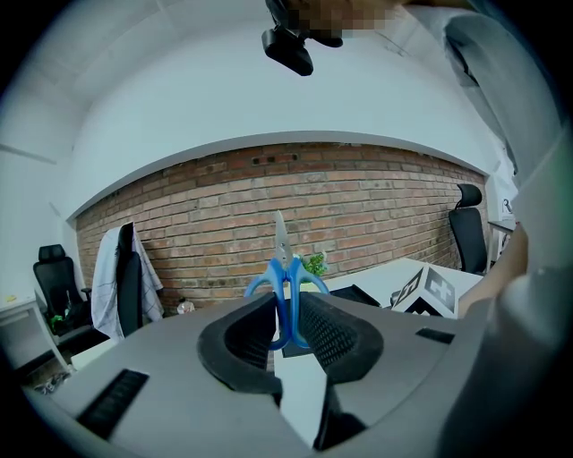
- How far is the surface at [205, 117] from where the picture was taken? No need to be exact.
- 455 mm
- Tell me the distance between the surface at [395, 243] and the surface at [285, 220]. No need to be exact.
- 675 mm
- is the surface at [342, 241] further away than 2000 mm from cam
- no
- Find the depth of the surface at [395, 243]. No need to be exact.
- 684 mm
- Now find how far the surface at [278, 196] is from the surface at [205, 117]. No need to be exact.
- 511 mm
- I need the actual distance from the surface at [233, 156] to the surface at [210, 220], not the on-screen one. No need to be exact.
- 334 mm
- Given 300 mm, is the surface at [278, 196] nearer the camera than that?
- no
